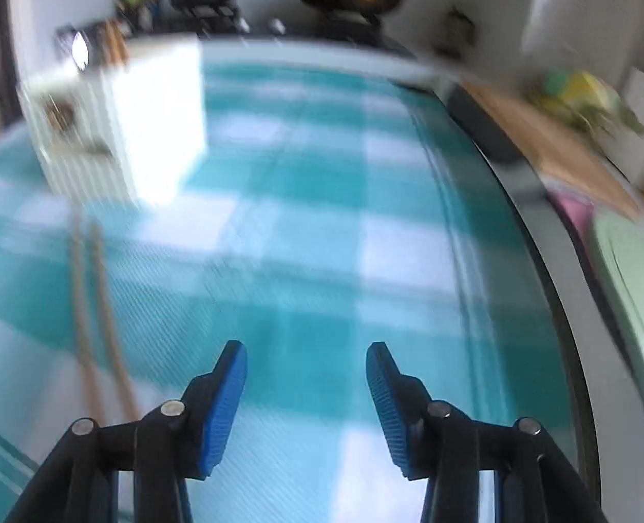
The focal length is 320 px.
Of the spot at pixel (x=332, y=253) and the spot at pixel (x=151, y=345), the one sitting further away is the spot at pixel (x=332, y=253).
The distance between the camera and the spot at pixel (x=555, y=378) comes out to 17.8 centimeters.
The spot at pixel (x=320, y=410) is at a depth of 15.6 centimeters.
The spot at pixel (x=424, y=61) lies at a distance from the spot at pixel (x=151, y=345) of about 74.7 centimeters.
